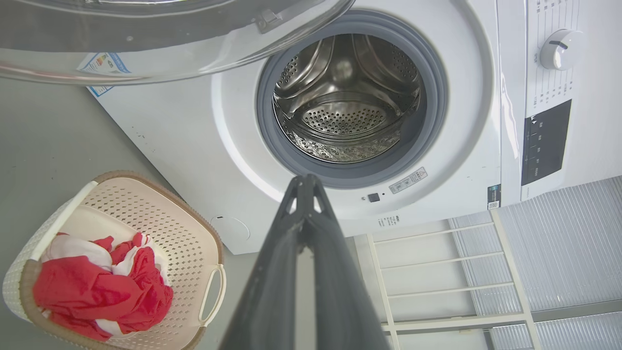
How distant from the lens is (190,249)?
0.54 m

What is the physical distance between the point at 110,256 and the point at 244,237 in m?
0.33

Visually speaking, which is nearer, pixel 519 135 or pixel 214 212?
pixel 519 135

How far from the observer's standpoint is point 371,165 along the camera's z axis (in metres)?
0.53

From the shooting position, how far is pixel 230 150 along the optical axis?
50.9 cm

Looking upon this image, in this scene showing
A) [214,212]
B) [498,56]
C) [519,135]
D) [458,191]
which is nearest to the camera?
[498,56]

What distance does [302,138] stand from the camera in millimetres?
539

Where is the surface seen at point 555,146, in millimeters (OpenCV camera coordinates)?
(465, -42, 428)

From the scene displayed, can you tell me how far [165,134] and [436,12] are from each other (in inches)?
21.48

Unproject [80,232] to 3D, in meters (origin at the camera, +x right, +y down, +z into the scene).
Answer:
(-0.404, 0.113, 0.404)

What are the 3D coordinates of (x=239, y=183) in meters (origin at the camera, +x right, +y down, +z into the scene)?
(-0.164, 0.034, 0.558)

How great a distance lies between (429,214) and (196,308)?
52.7 cm

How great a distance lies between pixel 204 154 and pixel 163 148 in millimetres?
99

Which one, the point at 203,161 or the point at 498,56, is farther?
the point at 203,161

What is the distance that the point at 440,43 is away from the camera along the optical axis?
1.179ft

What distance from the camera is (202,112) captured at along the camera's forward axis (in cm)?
46.2

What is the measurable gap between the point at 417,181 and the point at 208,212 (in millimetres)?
523

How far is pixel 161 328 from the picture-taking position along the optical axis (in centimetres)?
44.4

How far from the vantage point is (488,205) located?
0.50m

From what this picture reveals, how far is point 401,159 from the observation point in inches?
19.19

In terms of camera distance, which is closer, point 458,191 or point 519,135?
point 519,135

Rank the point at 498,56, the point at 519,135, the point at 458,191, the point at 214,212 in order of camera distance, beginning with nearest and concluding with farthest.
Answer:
the point at 498,56, the point at 519,135, the point at 458,191, the point at 214,212

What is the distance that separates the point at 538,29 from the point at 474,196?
0.31 meters
